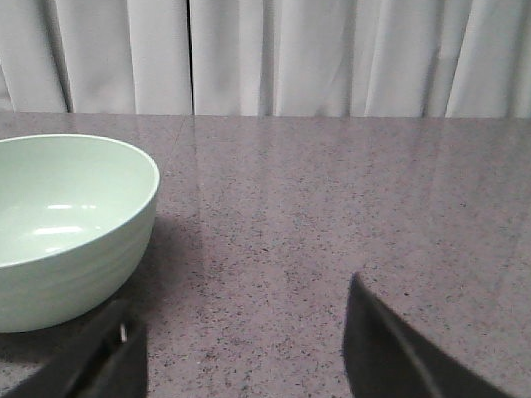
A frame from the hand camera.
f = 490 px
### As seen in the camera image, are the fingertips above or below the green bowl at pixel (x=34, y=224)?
below

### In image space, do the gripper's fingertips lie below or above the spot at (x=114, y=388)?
above

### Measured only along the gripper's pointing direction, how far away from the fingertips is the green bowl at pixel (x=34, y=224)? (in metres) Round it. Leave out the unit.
0.31

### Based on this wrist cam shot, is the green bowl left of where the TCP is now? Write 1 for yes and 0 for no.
1

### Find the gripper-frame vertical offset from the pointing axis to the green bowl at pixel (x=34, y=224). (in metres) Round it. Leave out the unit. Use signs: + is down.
0.11

